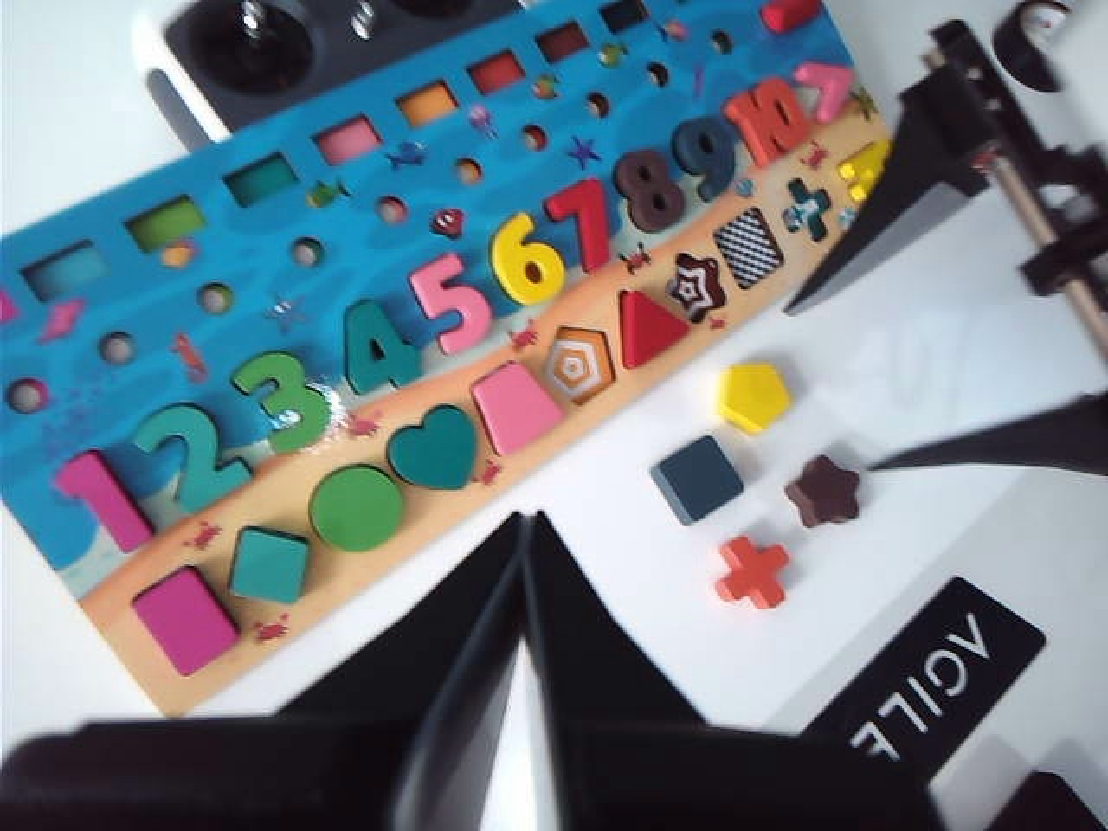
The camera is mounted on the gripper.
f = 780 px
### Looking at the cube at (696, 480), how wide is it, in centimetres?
3.5 centimetres

